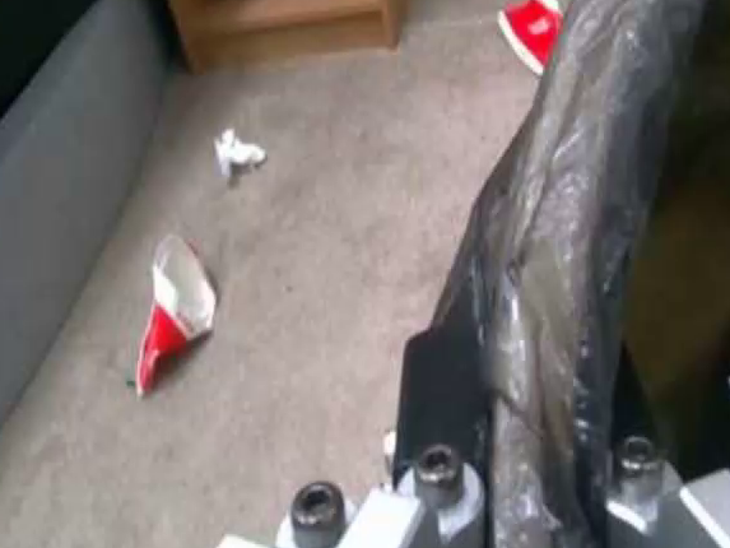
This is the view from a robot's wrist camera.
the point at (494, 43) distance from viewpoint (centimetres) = 111.3
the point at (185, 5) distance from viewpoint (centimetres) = 125.0
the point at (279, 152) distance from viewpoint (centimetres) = 106.3
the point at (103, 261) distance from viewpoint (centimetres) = 99.2
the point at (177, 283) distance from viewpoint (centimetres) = 81.0
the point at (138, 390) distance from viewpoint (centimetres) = 81.5
